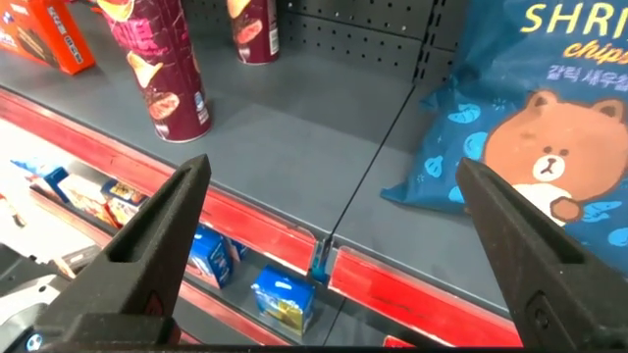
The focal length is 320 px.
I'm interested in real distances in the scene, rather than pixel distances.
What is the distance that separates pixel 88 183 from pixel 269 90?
480mm

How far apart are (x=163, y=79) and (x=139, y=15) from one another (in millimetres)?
59

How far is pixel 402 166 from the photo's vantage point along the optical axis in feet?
1.114

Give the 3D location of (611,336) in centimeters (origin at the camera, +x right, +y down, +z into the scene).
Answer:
(5.8, 3.1, 6.3)

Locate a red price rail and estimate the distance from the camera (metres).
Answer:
(245, 230), 0.316 metres

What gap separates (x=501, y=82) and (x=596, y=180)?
9.1 centimetres

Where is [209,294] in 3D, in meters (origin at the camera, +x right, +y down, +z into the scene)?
(-0.208, 0.231, 0.638)

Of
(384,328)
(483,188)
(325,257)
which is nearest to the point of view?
(483,188)

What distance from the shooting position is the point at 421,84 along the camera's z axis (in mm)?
436

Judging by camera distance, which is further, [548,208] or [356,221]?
[356,221]

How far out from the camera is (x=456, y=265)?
10.48 inches

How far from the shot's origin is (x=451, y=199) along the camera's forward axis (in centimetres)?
26.3

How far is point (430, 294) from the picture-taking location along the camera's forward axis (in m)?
0.251

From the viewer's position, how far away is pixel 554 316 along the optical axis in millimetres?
74

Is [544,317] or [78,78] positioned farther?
[78,78]

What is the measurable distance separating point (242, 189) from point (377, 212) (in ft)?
0.435

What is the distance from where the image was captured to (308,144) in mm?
362

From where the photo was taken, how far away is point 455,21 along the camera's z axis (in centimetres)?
36.9
